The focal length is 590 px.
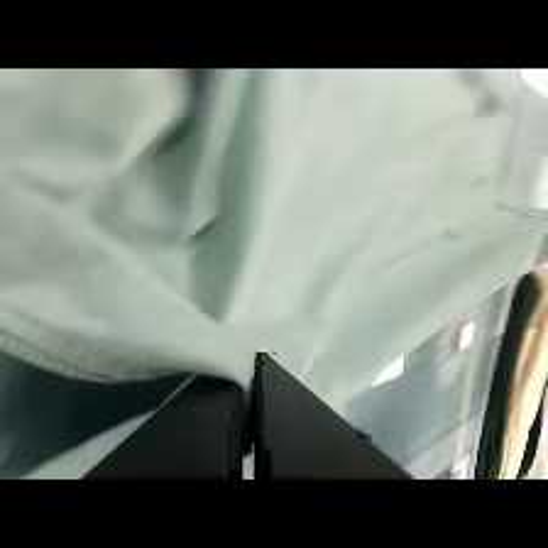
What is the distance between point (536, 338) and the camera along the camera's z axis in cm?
93.3

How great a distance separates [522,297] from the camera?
0.85 m

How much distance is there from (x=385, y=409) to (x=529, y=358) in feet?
1.60

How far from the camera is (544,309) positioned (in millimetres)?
934

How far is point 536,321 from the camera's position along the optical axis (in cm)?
92.3

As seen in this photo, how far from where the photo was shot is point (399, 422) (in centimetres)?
58.7

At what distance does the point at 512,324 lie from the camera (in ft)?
2.78

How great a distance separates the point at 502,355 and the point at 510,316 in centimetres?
5.8

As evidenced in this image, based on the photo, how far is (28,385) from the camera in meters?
0.24

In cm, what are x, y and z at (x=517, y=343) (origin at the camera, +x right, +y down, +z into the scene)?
(39.4, 9.0, 88.3)

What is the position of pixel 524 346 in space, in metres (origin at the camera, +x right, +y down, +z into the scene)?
(0.415, 0.097, 0.906)

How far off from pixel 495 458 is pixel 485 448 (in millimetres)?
37

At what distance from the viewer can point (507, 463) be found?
92.8 cm

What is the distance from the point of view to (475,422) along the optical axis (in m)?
0.81

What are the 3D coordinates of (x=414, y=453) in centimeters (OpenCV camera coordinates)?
(17.4, 18.7, 64.4)
